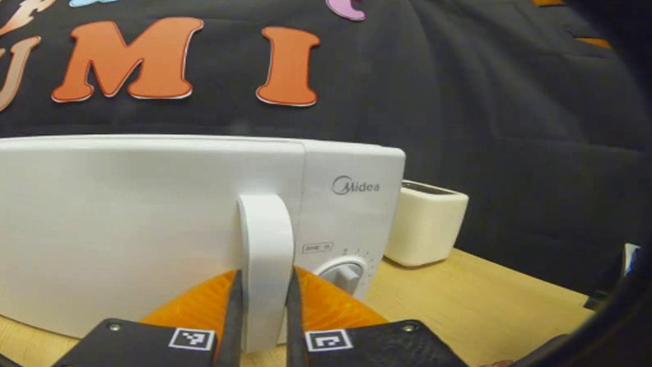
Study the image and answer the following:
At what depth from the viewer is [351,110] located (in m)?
0.781

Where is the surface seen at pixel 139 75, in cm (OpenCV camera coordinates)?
(-43.5, -30.8, 47.1)

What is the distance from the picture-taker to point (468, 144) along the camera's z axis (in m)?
0.876

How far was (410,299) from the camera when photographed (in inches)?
11.85

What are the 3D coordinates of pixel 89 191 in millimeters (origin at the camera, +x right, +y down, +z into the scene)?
(-115, 5, 91)

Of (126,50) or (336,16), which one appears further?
(336,16)

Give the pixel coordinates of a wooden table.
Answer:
[470, 295]

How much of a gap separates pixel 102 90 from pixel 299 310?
69.9cm

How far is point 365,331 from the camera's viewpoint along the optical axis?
0.252ft

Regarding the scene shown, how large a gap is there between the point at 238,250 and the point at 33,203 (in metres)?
0.125

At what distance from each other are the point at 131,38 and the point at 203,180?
65.6 cm

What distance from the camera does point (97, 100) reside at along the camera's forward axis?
43.4 cm

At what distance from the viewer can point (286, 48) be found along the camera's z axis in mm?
632

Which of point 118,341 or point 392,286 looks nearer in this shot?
point 118,341

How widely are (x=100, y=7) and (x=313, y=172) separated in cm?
79.5

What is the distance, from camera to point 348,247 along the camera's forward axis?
0.169m

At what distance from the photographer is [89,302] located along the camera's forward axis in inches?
3.91

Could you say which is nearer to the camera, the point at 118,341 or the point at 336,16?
the point at 118,341
